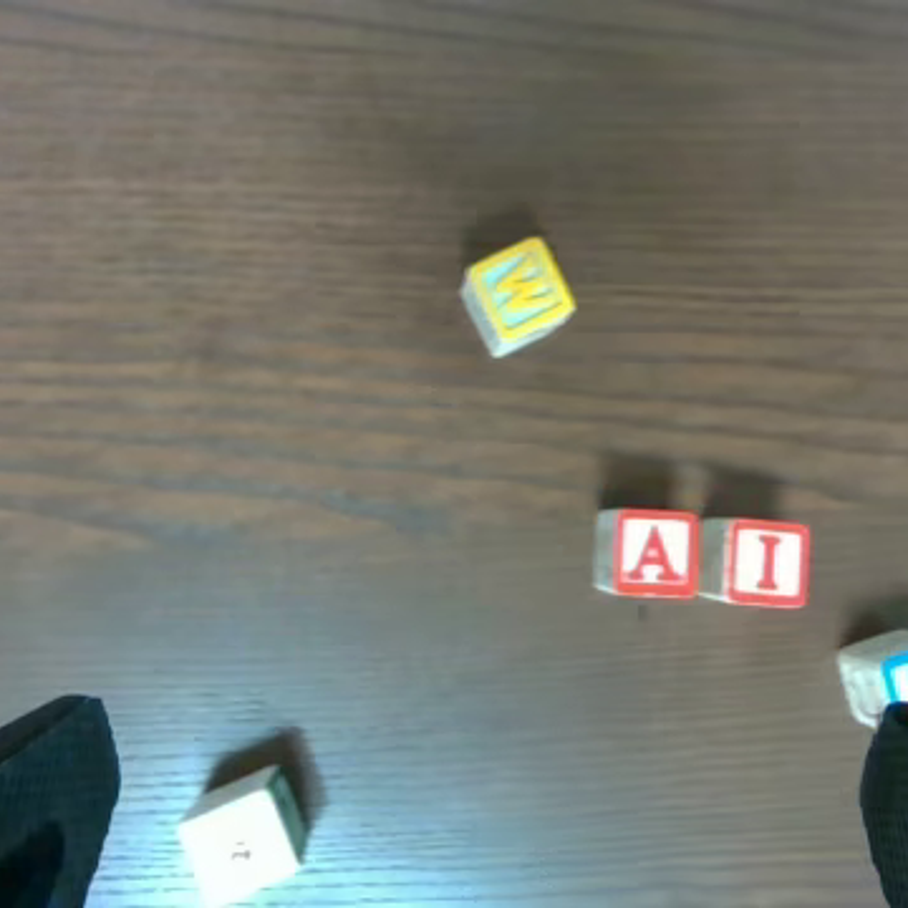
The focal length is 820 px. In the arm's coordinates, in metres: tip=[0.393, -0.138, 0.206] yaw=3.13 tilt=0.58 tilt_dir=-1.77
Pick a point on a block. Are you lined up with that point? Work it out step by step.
Block: at (518, 298)
Where the gripper would land: (411, 610)
Error right in the picture ≈ 0.035 m
Error up in the picture ≈ 0.111 m
Picture right, in the arm's axes = (cos(yaw), sin(yaw)) = (cos(3.13), sin(3.13)) = (-1.000, 0.012)
Picture up, in the arm's axes = (-sin(yaw), cos(yaw)) = (-0.012, -1.000)
Move = error right × picture right + error up × picture up = 0.035 × (-1.000, 0.012) + 0.111 × (-0.012, -1.000) = (-0.036, -0.111) m
Target = tip + move = (0.393, -0.138) + (-0.036, -0.111) = (0.357, -0.249) m
Distance to move = √((-0.036)² + (-0.111)²) = 0.117 m
Lined up (within 0.02 m)? 0.117 ≥ 0.02, so no
